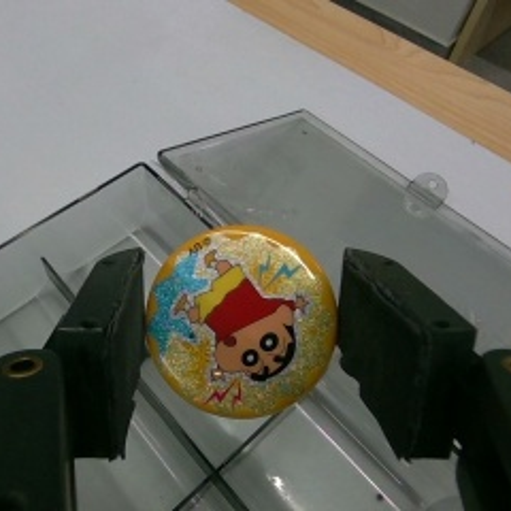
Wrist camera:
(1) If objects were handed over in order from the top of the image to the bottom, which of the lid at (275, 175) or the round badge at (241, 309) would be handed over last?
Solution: The round badge
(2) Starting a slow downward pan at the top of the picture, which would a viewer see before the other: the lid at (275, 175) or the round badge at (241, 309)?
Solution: The lid
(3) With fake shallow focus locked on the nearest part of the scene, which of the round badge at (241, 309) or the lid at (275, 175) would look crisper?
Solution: The round badge
